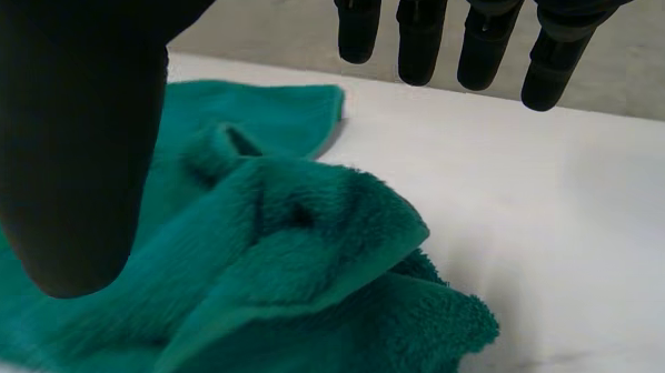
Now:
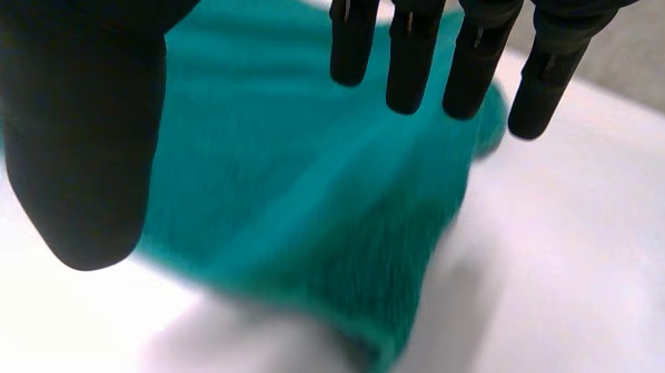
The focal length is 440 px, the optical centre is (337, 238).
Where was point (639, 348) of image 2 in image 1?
out of view
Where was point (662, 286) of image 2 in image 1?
out of view
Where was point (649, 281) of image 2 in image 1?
out of view
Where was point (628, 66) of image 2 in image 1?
[658, 74]
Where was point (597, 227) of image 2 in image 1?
out of view
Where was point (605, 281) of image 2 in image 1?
out of view
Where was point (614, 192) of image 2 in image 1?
out of view
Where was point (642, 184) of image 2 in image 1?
out of view
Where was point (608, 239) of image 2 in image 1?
out of view
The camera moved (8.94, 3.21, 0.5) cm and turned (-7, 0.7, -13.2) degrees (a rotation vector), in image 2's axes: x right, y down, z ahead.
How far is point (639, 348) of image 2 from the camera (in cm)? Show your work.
Match in image 1: out of view, so can't triangulate
Estimated depth ~ 21.2 cm
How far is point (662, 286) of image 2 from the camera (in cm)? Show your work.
Match in image 1: out of view, so can't triangulate
Estimated depth ~ 25.6 cm
